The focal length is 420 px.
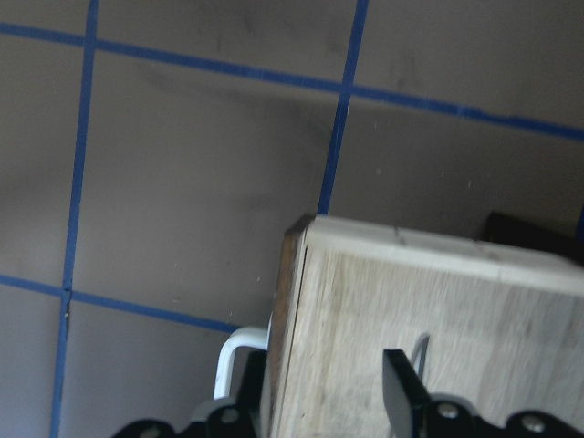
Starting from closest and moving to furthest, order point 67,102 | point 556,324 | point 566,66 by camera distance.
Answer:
point 556,324 < point 566,66 < point 67,102

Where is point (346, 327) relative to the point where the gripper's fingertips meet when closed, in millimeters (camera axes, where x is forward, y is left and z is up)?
(136, -25, -17)

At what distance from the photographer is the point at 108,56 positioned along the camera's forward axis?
0.391 m

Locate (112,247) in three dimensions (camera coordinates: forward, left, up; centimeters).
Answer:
(42.0, 17.9, -2.7)

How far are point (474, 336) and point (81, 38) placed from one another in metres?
0.415

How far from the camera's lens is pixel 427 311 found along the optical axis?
28.6 centimetres

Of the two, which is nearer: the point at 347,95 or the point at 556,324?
the point at 556,324

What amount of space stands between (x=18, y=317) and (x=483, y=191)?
48.0cm

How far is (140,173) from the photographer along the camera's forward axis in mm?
407

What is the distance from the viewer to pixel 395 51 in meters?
0.376

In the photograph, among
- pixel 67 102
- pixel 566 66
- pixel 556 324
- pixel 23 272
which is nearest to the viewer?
pixel 556 324

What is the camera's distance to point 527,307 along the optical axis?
27.7cm

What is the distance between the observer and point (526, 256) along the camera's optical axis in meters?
0.256

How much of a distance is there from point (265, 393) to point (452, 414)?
57 mm

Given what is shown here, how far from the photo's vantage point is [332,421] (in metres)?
0.309

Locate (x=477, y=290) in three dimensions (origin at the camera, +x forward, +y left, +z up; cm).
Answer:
(28.0, -12.2, -4.6)

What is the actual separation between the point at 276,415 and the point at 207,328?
0.191 m

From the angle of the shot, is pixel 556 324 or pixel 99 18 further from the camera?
pixel 99 18

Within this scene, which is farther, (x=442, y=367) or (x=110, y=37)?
(x=110, y=37)

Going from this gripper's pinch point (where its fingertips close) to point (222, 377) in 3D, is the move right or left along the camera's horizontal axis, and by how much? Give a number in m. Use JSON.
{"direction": "left", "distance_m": 0.059}

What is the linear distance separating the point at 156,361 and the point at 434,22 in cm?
42.0

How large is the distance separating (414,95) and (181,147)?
0.220 metres

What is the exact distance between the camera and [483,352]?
0.285m

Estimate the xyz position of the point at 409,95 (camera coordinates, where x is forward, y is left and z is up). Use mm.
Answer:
(382, -105, 113)

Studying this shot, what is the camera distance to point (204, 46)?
38.5cm

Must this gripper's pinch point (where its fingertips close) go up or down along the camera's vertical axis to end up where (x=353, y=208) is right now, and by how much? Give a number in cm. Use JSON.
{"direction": "up", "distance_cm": 6.9}

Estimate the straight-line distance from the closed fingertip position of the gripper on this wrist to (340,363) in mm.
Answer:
149
